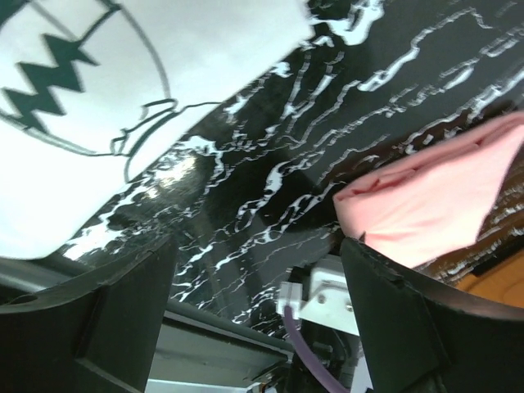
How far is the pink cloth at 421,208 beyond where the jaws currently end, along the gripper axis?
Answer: The pink cloth at 421,208 is 0.145 metres ahead.
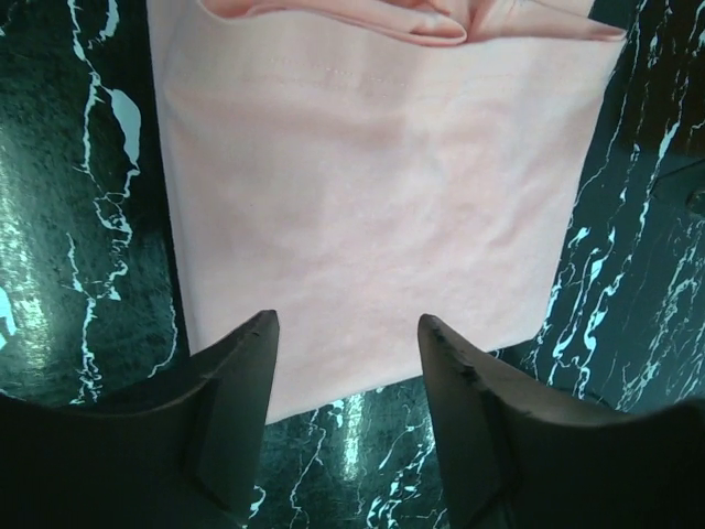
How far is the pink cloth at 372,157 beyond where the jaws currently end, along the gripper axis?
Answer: The pink cloth at 372,157 is 0.083 metres ahead.
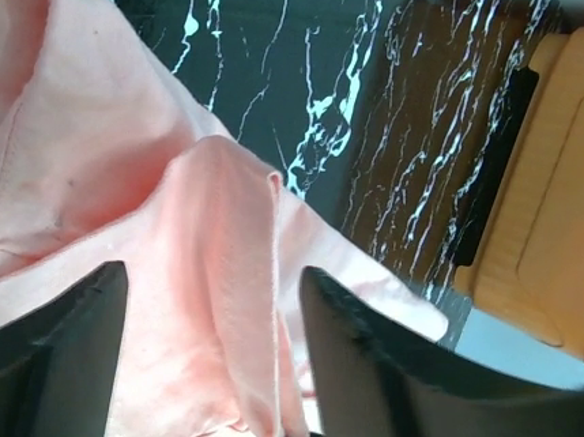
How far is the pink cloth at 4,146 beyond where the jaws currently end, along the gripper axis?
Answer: The pink cloth at 4,146 is 0.029 metres ahead.
